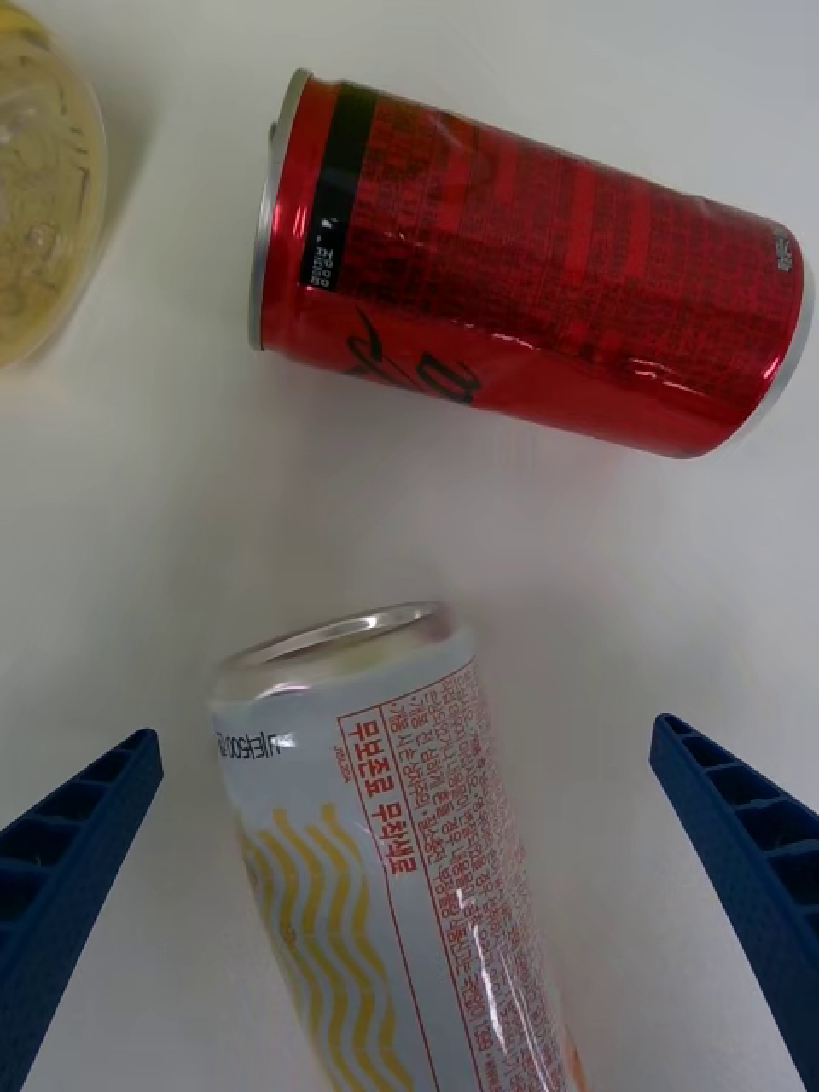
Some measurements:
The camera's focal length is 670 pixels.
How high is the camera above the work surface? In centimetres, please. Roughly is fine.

16cm.

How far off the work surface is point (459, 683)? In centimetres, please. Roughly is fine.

5cm.

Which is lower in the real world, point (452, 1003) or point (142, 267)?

Point (142, 267).

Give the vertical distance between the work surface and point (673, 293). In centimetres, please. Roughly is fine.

5cm.

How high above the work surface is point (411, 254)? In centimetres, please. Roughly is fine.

5cm.

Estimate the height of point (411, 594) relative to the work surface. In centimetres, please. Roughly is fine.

0cm.

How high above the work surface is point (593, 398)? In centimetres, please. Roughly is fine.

4cm.

